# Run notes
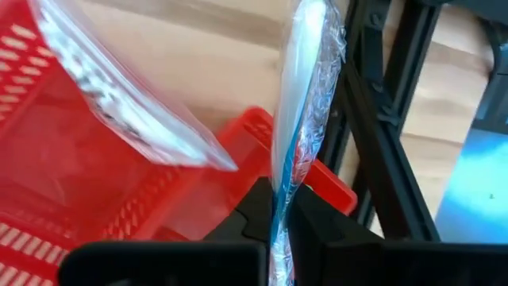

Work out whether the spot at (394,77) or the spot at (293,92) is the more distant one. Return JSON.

{"answer": "spot at (394,77)"}

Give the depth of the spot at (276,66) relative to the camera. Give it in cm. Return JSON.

{"answer_cm": 20.6}

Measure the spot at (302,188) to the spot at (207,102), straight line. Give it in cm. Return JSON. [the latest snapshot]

{"answer_cm": 12.7}

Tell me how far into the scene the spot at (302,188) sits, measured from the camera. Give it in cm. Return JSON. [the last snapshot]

{"answer_cm": 9.3}

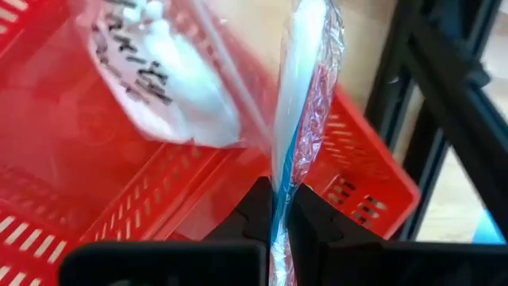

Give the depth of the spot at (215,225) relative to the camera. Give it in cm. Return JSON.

{"answer_cm": 18.1}

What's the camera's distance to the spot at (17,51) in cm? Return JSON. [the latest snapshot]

{"answer_cm": 12.6}

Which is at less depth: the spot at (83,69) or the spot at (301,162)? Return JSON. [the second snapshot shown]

{"answer": "spot at (301,162)"}

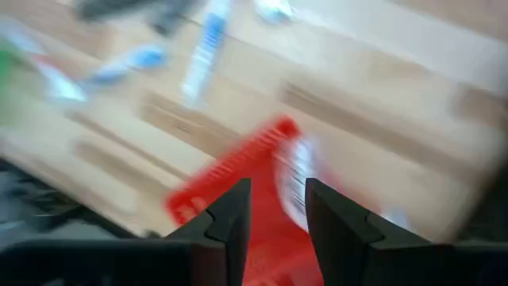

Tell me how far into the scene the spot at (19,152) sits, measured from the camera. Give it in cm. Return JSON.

{"answer_cm": 36.6}

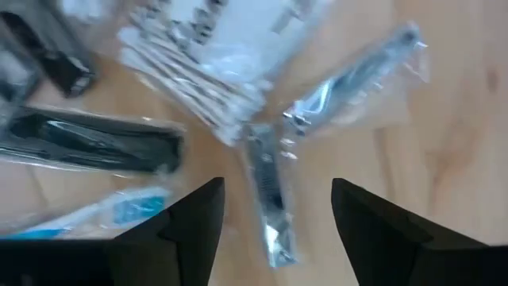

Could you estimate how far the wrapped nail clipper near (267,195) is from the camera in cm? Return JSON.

{"answer_cm": 14.8}

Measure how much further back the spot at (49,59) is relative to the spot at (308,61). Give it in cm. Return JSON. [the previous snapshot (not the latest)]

{"answer_cm": 7.2}

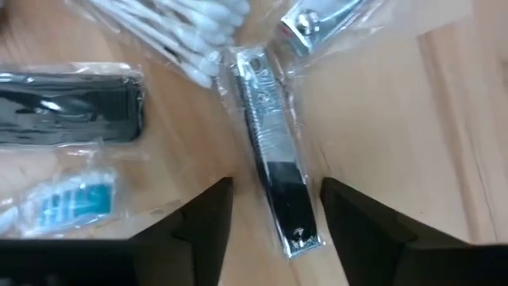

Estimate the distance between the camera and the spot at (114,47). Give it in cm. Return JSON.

{"answer_cm": 9.7}

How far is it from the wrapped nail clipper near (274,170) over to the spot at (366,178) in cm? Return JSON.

{"answer_cm": 3.9}

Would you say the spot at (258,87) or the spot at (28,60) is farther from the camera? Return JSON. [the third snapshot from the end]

{"answer": "spot at (28,60)"}

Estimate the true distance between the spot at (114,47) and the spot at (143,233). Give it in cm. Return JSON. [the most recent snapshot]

{"answer_cm": 7.3}

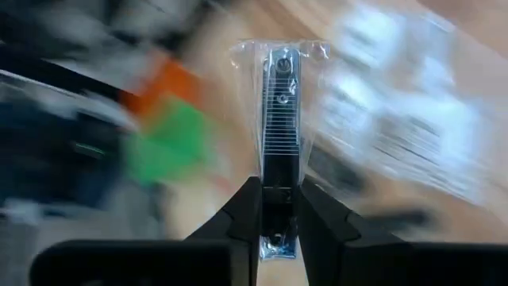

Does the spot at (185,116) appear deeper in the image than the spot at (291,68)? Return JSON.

{"answer": true}

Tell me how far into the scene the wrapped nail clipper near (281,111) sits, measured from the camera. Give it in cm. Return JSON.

{"answer_cm": 9.5}

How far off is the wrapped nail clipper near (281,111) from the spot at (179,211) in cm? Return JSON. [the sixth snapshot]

{"answer_cm": 42.0}

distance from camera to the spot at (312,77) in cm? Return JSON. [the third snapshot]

{"answer_cm": 27.1}

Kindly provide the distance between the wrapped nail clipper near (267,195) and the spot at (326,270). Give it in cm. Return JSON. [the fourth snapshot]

{"answer_cm": 6.4}

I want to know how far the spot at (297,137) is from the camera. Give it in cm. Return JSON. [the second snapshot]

{"answer_cm": 7.8}

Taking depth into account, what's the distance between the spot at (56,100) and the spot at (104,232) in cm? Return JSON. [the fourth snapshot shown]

{"answer_cm": 8.3}

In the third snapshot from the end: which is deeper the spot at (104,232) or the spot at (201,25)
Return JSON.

{"answer": "spot at (104,232)"}

